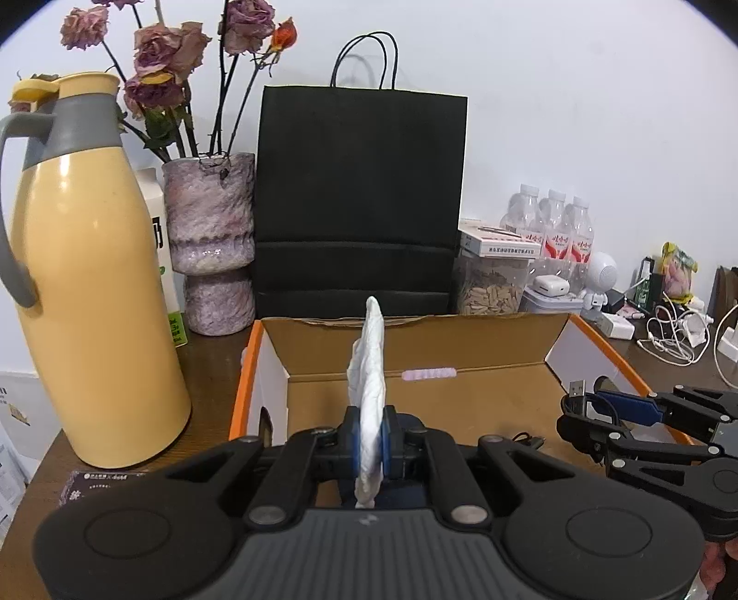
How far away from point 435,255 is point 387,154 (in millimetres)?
141

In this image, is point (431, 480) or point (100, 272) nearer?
point (431, 480)

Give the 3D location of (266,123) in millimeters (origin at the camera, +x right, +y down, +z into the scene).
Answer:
(-120, -244, 332)

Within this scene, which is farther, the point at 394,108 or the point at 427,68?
the point at 427,68

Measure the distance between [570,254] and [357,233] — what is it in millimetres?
390

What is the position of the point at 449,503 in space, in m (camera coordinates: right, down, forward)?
(0.016, 0.035, 0.063)

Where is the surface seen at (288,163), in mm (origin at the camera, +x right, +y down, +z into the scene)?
(-95, -199, 357)

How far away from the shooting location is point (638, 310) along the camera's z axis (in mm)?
603

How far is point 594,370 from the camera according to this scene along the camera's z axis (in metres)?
0.291

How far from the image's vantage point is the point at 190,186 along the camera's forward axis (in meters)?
0.330

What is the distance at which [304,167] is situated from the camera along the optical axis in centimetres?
36.2

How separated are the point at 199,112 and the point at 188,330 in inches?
12.89

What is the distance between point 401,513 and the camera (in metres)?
0.060

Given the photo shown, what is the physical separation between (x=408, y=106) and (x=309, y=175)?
0.146 m

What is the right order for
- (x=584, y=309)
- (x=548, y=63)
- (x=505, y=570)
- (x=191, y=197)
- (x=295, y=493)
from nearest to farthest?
(x=505, y=570) < (x=295, y=493) < (x=191, y=197) < (x=548, y=63) < (x=584, y=309)

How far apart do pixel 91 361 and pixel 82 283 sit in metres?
0.056

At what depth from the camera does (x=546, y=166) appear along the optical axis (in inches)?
19.43

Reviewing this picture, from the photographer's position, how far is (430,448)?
0.304ft

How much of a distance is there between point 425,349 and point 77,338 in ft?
0.974

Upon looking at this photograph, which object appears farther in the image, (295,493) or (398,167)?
(398,167)

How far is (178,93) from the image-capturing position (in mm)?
242

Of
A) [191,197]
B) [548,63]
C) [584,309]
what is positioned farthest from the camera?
[584,309]

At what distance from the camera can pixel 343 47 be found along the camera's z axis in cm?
37.1
